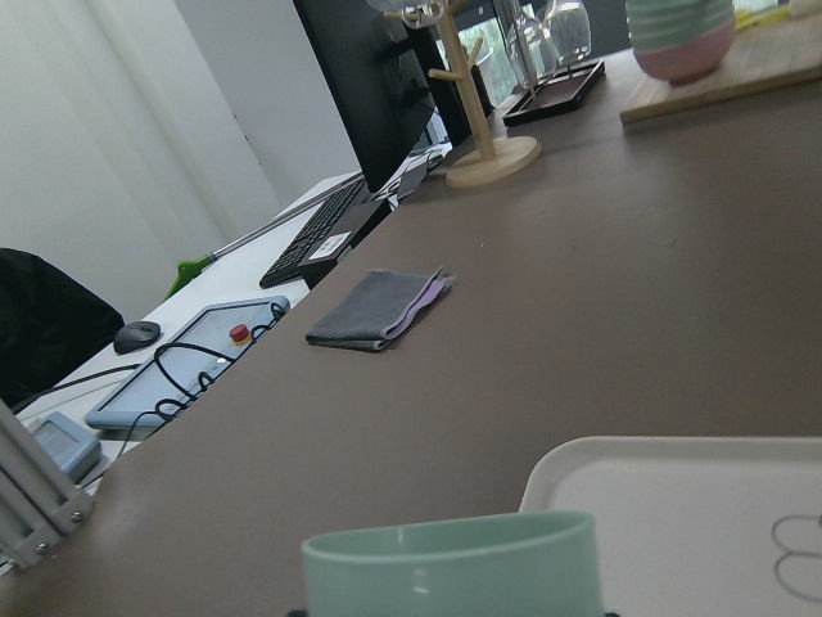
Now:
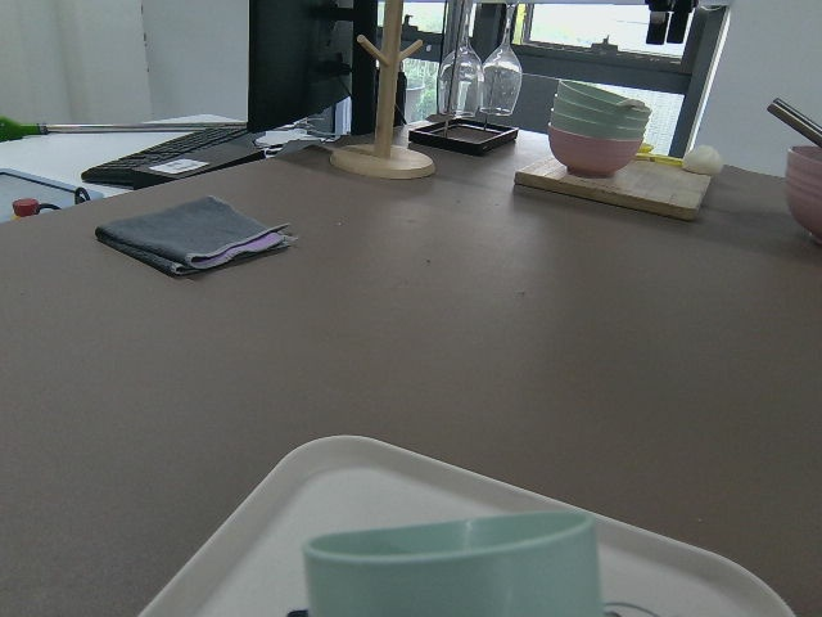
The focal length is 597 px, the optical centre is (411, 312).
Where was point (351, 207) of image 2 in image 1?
[484, 223]
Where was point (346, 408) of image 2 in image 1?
[560, 414]
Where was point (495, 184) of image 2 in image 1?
[604, 134]
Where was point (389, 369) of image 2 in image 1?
[582, 366]
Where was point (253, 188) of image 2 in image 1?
[398, 242]
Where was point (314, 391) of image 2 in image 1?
[528, 409]
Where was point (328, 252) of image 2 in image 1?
[484, 277]
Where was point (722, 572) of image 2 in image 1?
out of view
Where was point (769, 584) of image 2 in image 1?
out of view
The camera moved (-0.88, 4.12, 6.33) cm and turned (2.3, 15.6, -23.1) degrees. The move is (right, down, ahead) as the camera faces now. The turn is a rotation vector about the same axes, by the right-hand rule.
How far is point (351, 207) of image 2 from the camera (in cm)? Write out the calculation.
In image 1: (484, 223)
Lens distortion: small
Without the rotation = (484, 223) rotated by (-2.3, -15.6, 23.1) degrees = (349, 250)
Shift in y = 250 - 207 = 43 px
Pixels from centre = 250 - 312 = -62 px
Depth = (focal length * move down - pixels from centre * move ahead) / shift = (597 * 4.12 - (-62) * 6.33) / 43 = (2459.64 - (-392.46)) / 43 = 2852.1 / 43 = 66.3 cm
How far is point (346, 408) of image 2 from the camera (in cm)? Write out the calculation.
In image 1: (560, 414)
Lens distortion: small
Without the rotation = (560, 414) rotated by (-2.3, -15.6, 23.1) degrees = (344, 454)
Shift in y = 454 - 408 = 46 px
Pixels from centre = 454 - 312 = 142 px
Depth = (focal length * move down - pixels from centre * move ahead) / shift = (597 * 4.12 - 142 * 6.33) / 46 = (2459.64 - 898.86) / 46 = 1560.78 / 46 = 33.9 cm
